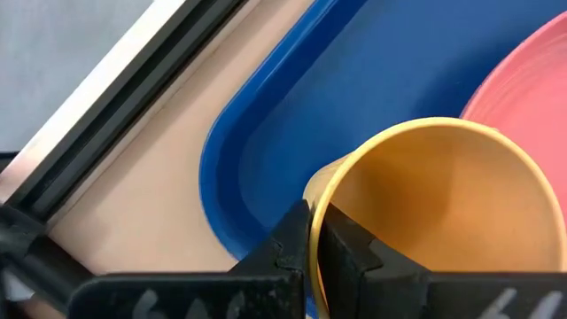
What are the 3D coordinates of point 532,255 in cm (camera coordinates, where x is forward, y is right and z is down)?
(9.7, 8.4, 3.2)

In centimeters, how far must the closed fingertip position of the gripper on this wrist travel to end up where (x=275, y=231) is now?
3.5

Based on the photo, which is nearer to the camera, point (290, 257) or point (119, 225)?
point (290, 257)

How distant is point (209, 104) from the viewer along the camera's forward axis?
252 millimetres

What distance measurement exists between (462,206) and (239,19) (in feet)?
0.705

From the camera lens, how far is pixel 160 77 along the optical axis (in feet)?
0.764

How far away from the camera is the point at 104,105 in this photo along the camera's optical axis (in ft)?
0.755

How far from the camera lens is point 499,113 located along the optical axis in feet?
0.697

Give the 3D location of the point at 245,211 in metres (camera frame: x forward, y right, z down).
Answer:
(0.238, -0.033, 0.041)

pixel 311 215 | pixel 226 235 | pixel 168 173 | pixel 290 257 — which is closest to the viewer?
pixel 290 257

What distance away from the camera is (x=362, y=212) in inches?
6.28

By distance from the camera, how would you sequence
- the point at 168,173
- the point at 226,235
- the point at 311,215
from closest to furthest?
the point at 311,215 → the point at 226,235 → the point at 168,173

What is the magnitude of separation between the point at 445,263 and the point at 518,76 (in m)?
0.165

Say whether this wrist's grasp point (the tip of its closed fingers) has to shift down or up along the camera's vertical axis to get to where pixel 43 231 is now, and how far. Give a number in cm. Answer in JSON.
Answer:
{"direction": "down", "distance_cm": 4.1}

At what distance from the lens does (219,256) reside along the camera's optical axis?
0.264 m

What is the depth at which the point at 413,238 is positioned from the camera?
5.43 inches

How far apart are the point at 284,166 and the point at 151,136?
0.401 feet

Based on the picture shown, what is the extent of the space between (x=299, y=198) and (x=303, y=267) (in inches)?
7.21

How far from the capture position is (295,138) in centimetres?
24.2

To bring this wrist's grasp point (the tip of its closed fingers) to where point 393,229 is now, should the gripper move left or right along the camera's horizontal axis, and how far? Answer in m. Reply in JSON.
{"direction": "right", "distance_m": 0.046}

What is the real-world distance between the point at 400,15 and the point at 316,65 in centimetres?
8.1

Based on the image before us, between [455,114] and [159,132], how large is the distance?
0.842 feet

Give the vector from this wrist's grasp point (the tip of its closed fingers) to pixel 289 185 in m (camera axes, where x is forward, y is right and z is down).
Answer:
(0.136, -0.007, 0.001)

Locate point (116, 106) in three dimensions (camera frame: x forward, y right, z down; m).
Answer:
(0.231, -0.137, -0.045)

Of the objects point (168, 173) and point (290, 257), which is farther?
point (168, 173)

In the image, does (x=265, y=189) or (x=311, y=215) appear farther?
(x=265, y=189)

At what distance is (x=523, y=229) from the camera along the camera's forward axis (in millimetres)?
100
